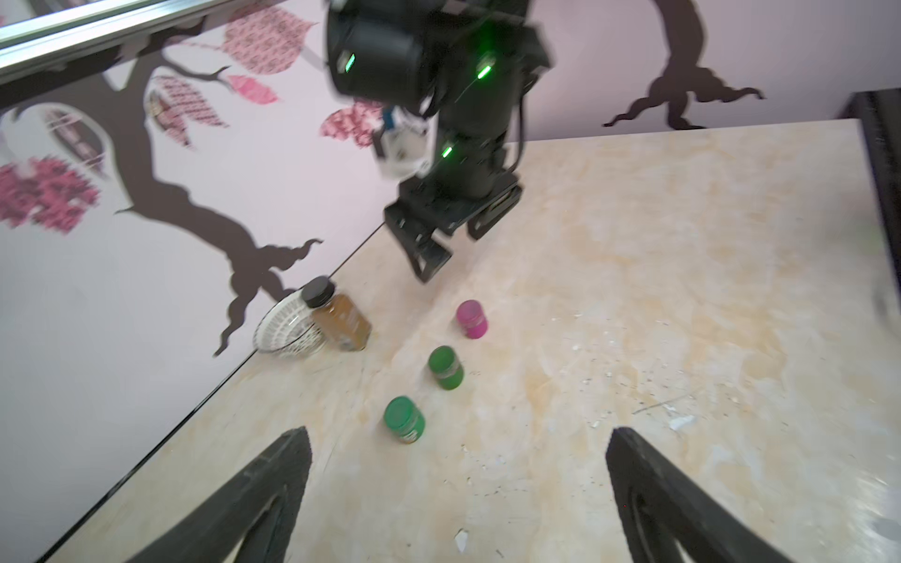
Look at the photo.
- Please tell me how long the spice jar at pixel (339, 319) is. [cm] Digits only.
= 11
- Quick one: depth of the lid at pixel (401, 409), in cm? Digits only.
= 32
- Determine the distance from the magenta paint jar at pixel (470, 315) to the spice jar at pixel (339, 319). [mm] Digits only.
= 172
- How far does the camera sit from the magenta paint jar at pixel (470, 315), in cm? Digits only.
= 38
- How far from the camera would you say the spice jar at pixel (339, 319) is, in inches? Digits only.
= 16
